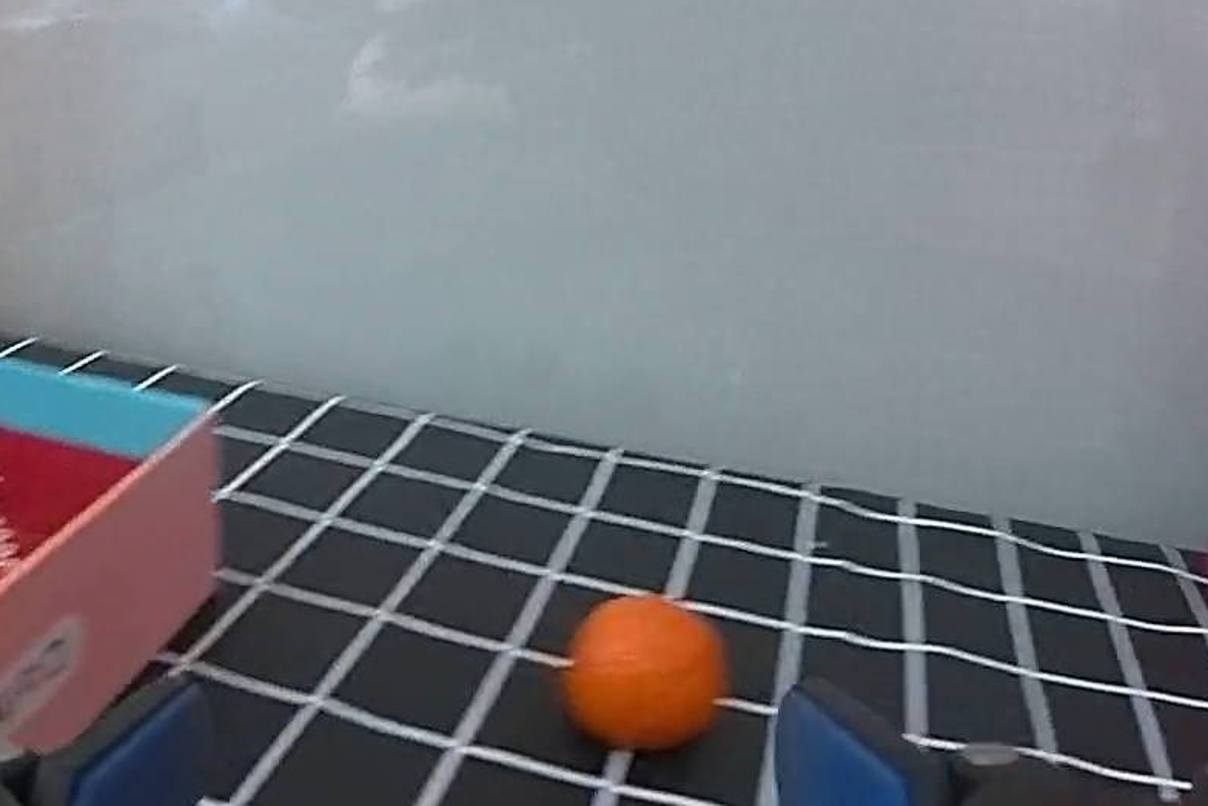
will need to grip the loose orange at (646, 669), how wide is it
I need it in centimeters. 4.1
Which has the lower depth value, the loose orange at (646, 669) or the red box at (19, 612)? red box
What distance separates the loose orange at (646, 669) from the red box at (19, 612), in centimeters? 14.4
